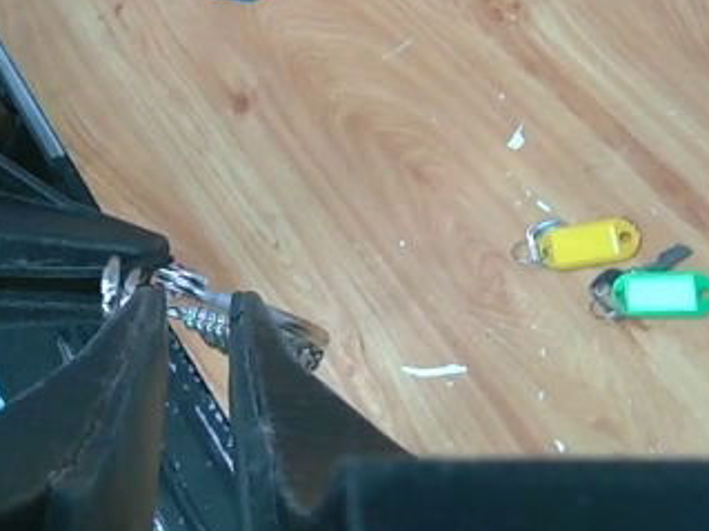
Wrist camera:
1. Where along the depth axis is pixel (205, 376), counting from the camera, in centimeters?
50.8
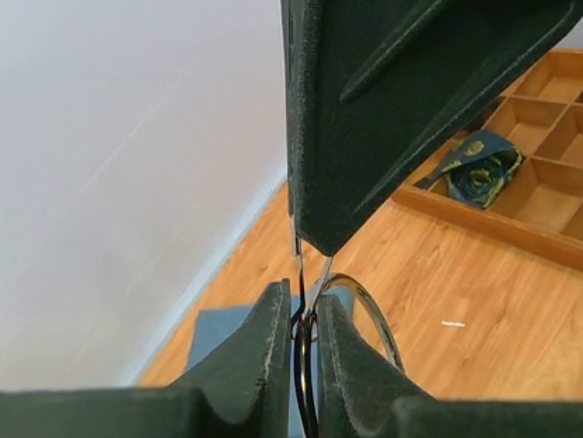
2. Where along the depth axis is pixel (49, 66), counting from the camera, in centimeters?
69.8
